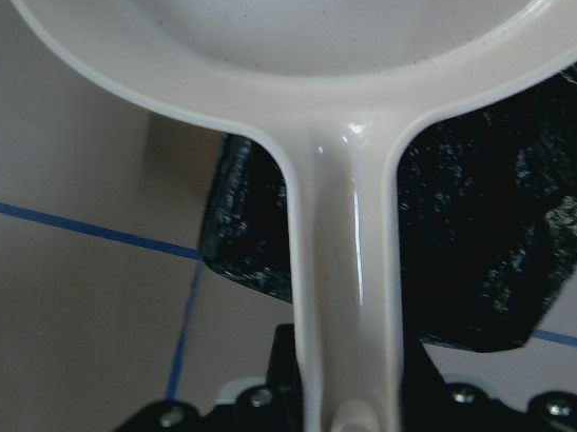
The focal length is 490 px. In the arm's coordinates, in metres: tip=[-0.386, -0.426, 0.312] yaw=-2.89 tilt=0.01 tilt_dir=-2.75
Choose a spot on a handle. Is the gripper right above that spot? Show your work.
Handle: at (345, 275)
Going straight down, the gripper lands at: (345, 358)
Error right in the picture ≈ -0.002 m
Error up in the picture ≈ 0.033 m
Picture right, in the arm's axes = (cos(yaw), sin(yaw)) = (cos(-2.89), sin(-2.89)) = (-0.969, -0.249)
Picture up, in the arm's axes = (-sin(yaw), cos(yaw)) = (0.249, -0.969)
Move = error right × picture right + error up × picture up = -0.002 × (-0.969, -0.249) + 0.033 × (0.249, -0.969) = (0.010, -0.031) m
New position = tip + move = (-0.386, -0.426) + (0.010, -0.031) = (-0.376, -0.457) m
Length of the move = √(0.010² + (-0.031)²) = 0.033 m
Lined up (within 0.02 m)? 0.033 ≥ 0.02, so no
